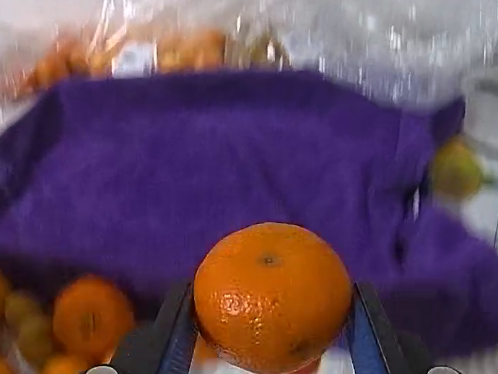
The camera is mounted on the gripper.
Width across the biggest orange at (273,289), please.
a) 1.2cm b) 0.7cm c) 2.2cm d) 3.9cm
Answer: d
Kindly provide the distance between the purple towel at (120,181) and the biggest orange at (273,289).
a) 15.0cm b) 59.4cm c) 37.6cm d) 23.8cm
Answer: d
